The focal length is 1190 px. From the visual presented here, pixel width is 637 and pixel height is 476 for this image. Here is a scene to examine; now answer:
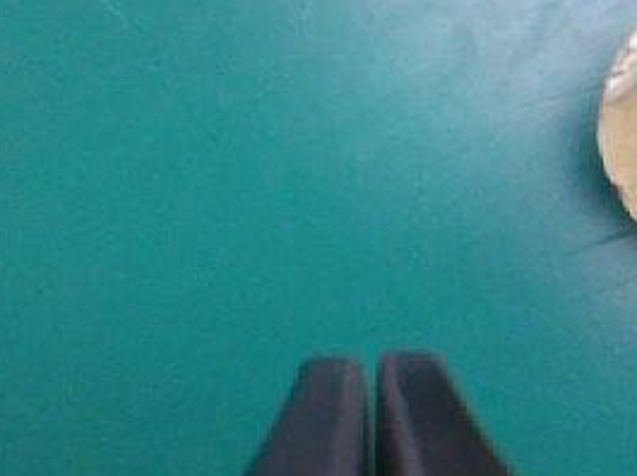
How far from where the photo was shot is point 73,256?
21.8 cm

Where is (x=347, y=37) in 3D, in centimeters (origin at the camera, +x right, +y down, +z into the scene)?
(0.5, -3.6, 20.9)

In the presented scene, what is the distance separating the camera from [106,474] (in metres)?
0.22

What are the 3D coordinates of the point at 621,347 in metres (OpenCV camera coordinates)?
(0.052, 0.019, 0.207)

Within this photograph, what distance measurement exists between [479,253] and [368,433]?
0.363ft

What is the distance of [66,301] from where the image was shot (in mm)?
219

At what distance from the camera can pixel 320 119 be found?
8.29 inches

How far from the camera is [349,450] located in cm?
9.7

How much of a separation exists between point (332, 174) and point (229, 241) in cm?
2.2

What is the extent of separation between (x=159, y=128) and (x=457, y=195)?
0.180 ft

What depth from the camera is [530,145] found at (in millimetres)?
207

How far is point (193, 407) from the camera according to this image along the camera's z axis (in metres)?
0.22

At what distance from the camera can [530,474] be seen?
0.21m

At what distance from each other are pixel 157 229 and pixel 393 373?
110mm

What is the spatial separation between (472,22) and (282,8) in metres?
0.03

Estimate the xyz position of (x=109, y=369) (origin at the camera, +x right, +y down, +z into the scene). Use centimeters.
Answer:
(-3.7, 2.3, 21.9)

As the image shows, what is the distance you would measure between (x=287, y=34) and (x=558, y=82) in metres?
0.05

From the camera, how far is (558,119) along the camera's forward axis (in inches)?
8.09
